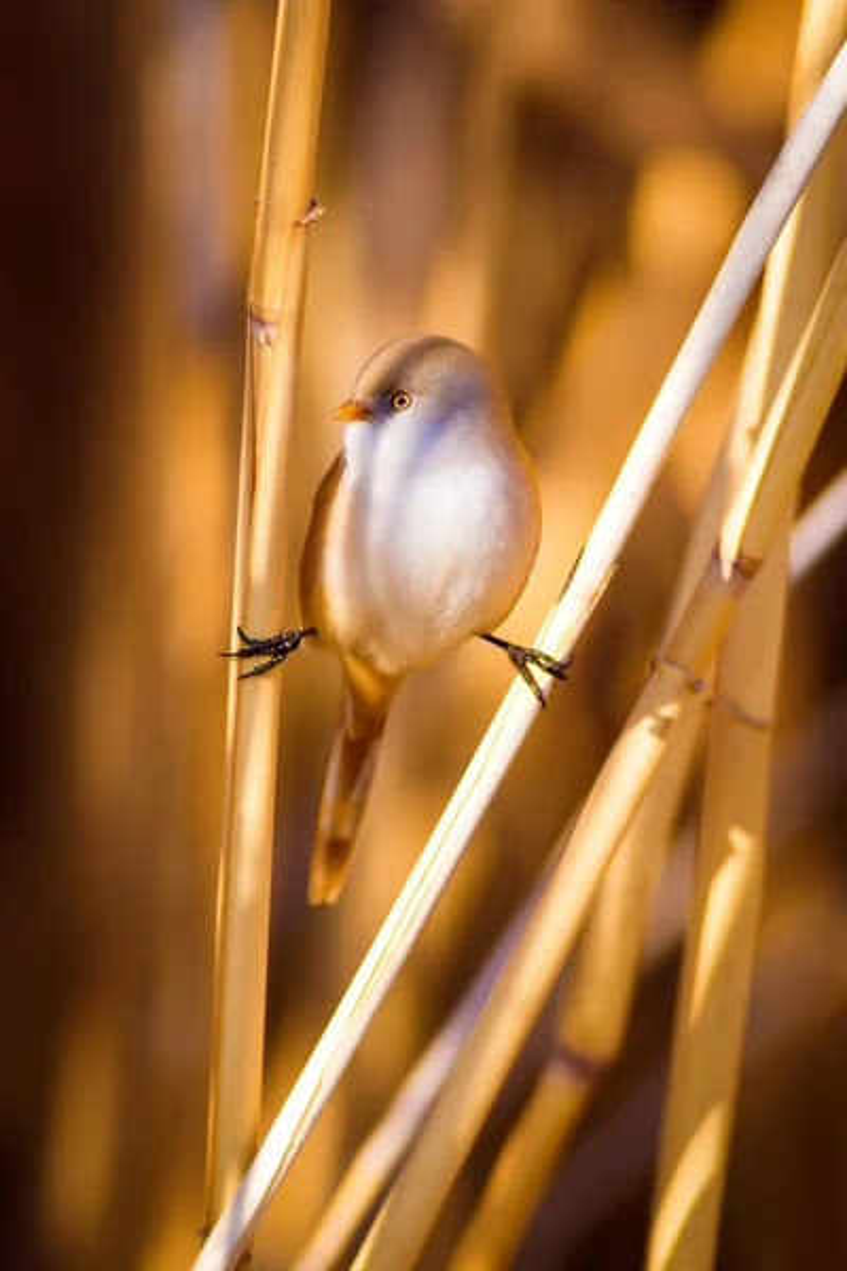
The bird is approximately 5 centimetres in width.
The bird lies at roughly 45 centimetres from the camera.
